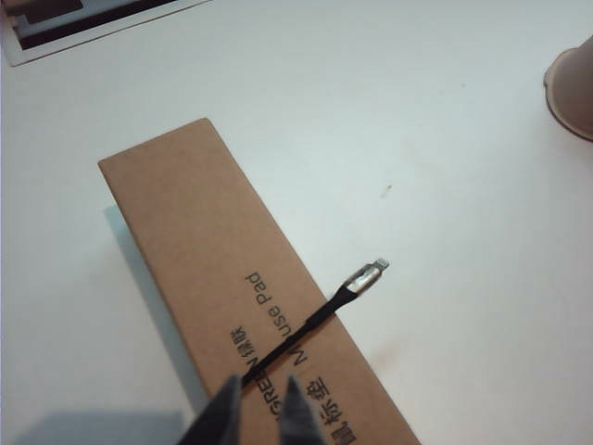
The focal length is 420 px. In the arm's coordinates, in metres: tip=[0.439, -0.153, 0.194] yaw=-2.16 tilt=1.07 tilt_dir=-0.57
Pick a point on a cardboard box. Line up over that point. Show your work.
Cardboard box: at (243, 298)
Where the gripper would land: (282, 435)
Error right in the image ≈ -0.021 m
Error up in the image ≈ 0.055 m
Image right, in the arm's axes = (cos(yaw), sin(yaw)) = (cos(-2.16), sin(-2.16)) = (-0.556, -0.831)
Image up, in the arm's axes = (-sin(yaw), cos(yaw)) = (0.831, -0.556)
Move = error right × image right + error up × image up = -0.021 × (-0.556, -0.831) + 0.055 × (0.831, -0.556) = (0.057, -0.013) m
Target = tip + move = (0.439, -0.153) + (0.057, -0.013) = (0.496, -0.166) m
Distance to move = √(0.057² + (-0.013)²) = 0.058 m
Lined up to begin with (within 0.02 m)? 0.058 ≥ 0.02, so no
